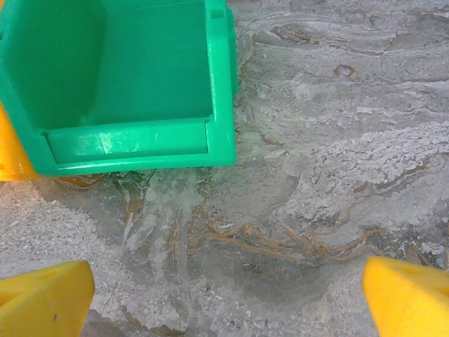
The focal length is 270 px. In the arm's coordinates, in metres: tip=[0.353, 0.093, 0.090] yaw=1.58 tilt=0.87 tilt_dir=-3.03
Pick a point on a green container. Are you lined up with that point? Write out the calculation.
Green container: at (114, 84)
Spot straight below the gripper: (243, 279)
Gap right in the picture ≈ -0.098 m
Gap up in the picture ≈ 0.148 m
Picture right, in the arm's axes = (cos(yaw), sin(yaw)) = (cos(1.58), sin(1.58)) = (-0.009, 1.000)
Picture up, in the arm's axes = (-sin(yaw), cos(yaw)) = (-1.000, -0.009)
Move = gap right × picture right + gap up × picture up = -0.098 × (-0.009, 1.000) + 0.148 × (-1.000, -0.009) = (-0.147, -0.099) m
Goal = tip + move = (0.353, 0.093) + (-0.147, -0.099) = (0.206, -0.006) m
Distance to move = √((-0.147)² + (-0.099)²) = 0.177 m
Lined up (within 0.02 m)? 0.177 ≥ 0.02, so no
